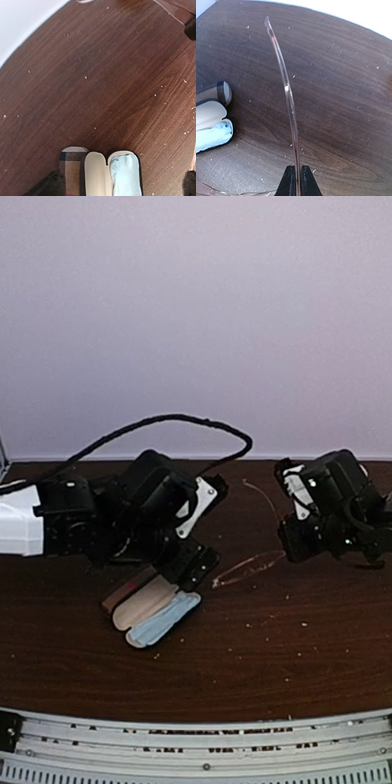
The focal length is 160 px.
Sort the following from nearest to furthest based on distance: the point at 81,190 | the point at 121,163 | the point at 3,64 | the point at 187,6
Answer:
1. the point at 81,190
2. the point at 121,163
3. the point at 187,6
4. the point at 3,64

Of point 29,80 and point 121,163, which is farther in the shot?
point 29,80

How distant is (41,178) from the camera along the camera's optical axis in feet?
0.998

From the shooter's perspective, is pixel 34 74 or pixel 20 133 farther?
pixel 34 74

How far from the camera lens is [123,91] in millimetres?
312

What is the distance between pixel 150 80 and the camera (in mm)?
301

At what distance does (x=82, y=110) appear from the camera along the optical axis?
326 millimetres

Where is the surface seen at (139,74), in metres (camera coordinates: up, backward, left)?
(0.048, -0.313, -0.083)

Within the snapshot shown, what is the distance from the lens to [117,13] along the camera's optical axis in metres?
0.392

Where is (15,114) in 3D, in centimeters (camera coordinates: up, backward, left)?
(-4.2, -38.3, 21.7)

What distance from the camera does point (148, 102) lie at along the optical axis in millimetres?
289

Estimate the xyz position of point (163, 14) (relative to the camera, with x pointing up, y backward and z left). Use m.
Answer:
(0.217, -0.348, -0.161)

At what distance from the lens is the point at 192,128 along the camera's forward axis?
24.6cm

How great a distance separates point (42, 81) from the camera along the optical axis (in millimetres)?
387

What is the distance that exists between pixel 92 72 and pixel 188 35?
24.1cm

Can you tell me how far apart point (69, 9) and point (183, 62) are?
384mm

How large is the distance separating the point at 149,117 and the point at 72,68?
20.6 cm

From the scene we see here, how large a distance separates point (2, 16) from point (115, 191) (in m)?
0.541

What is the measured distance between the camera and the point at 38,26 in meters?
0.483

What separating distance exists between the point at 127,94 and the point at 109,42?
0.140 metres

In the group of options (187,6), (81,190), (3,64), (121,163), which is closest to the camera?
(81,190)

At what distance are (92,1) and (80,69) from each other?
251 mm

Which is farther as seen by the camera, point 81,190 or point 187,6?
point 187,6
